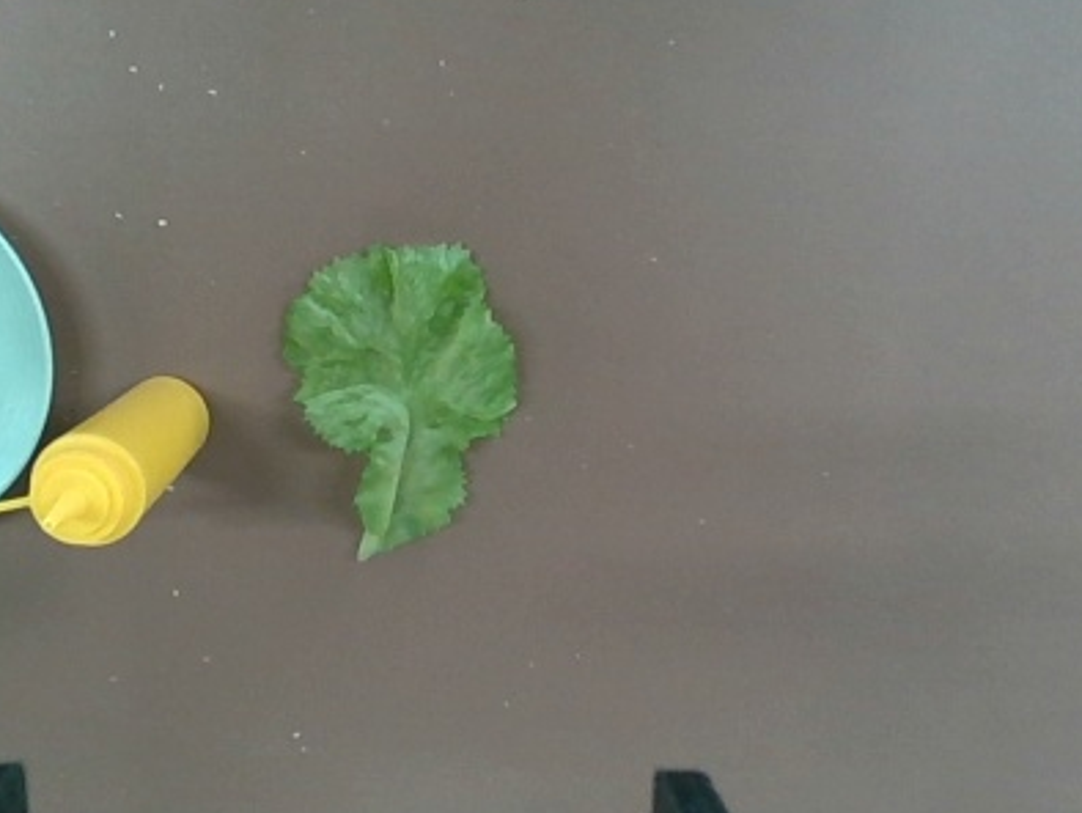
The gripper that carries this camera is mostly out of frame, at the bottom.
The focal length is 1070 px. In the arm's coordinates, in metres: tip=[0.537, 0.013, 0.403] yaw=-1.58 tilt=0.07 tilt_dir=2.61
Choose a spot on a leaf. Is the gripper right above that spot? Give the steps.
Leaf: pixel (399, 350)
Where the gripper would land: (420, 390)
Gap right in the image: about -0.010 m
Gap up in the image: about 0.021 m
Image right, in the arm's axes = (cos(yaw), sin(yaw)) = (cos(-1.58), sin(-1.58)) = (-0.009, -1.000)
Image up, in the arm's axes = (-sin(yaw), cos(yaw)) = (1.000, -0.009)
Move = gap right * image right + gap up * image up = -0.010 * (-0.009, -1.000) + 0.021 * (1.000, -0.009) = (0.021, 0.010) m
Goal = tip + move = (0.537, 0.013) + (0.021, 0.010) = (0.558, 0.023) m
Distance to move = sqrt(0.021^2 + 0.010^2) = 0.023 m
Lined up (within 0.02 m)? 0.023 >= 0.02, so no
